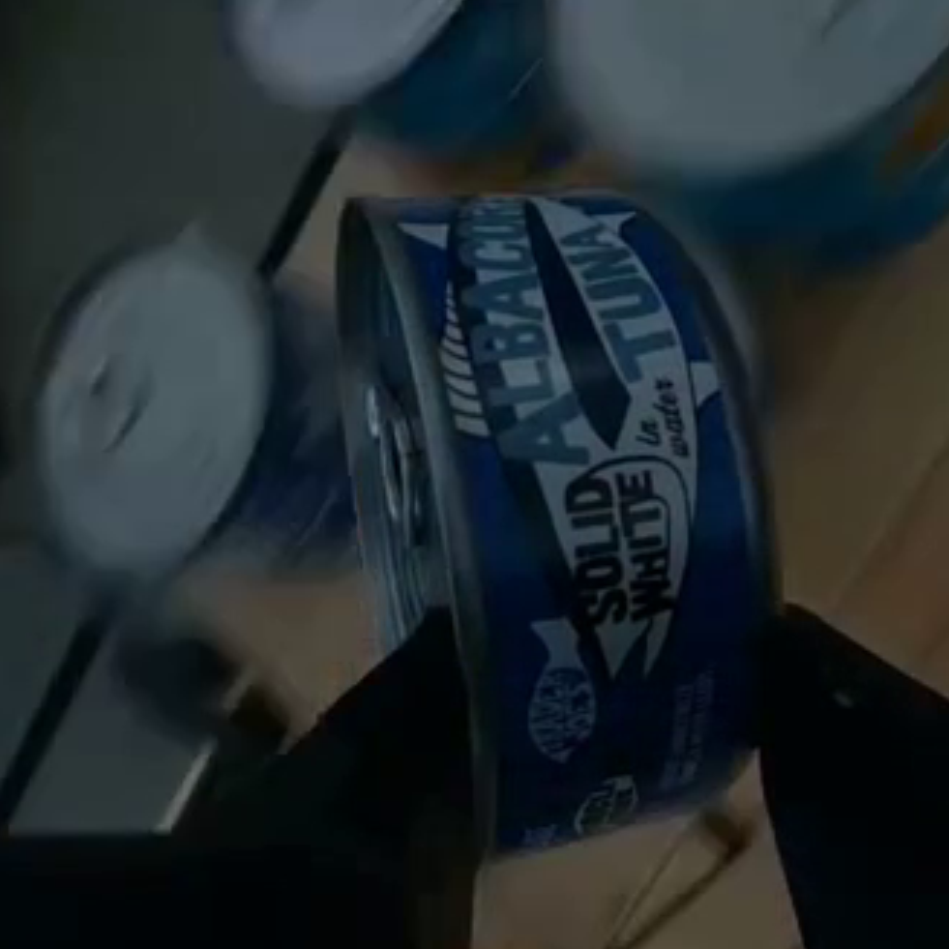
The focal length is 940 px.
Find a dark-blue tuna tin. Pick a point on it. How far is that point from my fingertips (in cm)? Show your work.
Where the fingertips would meet: pixel (636, 660), depth ≈ 11.0 cm
Dark-blue tuna tin: pixel (558, 518), depth ≈ 8.5 cm
Ahead = object depth − fingertip depth = 8.5 − 11.0 = -2.5 cm
Right of the fingertips ≈ -0.9 cm
Down from the fingertips ≈ -1.7 cm
Straight-line distance = √(ahead² + right² + down²) = √((-2.5)² + (-0.9)² + (-1.7)²) = 3.2 cm
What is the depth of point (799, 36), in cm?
18.6
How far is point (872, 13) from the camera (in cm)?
18.0
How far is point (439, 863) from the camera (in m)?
0.072
